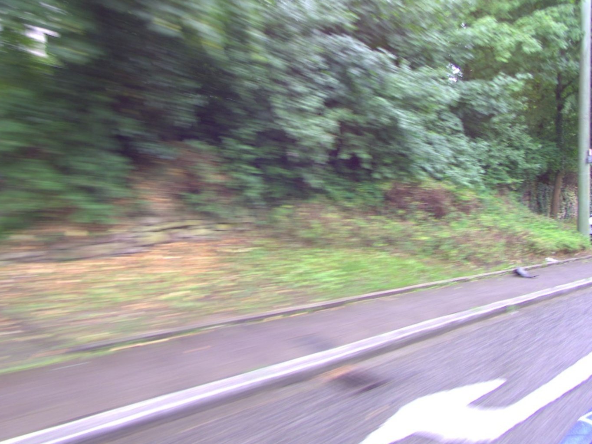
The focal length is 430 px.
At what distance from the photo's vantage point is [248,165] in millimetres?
7936

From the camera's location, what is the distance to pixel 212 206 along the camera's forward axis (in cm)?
758

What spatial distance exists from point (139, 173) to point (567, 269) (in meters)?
9.43

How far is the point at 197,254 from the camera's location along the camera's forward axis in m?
6.89

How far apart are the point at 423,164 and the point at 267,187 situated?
463cm

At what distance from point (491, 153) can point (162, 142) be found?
1059 cm

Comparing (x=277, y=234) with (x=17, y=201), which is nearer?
(x=17, y=201)

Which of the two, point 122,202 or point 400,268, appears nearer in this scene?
point 122,202

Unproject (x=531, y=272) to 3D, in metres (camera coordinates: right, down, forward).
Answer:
(4.95, 1.02, 9.80)

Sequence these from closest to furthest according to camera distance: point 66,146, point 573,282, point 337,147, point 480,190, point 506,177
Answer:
point 66,146 < point 573,282 < point 337,147 < point 480,190 < point 506,177

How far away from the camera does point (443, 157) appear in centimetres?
1152

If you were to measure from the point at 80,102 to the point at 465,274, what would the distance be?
7320mm

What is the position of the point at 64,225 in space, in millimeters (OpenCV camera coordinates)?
(-3397, 60, 6014)

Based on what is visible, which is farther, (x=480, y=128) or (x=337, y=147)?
(x=480, y=128)

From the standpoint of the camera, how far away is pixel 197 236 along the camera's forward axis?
7.51 metres

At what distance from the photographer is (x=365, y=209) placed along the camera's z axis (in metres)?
9.72

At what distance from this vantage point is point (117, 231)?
6337mm

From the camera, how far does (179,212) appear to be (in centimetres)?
718

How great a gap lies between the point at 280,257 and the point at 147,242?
2.27 metres

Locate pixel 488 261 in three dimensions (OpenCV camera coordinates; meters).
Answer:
(4.17, 0.83, 10.00)

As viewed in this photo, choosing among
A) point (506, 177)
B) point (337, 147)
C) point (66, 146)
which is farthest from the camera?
point (506, 177)

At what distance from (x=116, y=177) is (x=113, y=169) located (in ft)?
5.29

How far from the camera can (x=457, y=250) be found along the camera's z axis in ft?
30.6
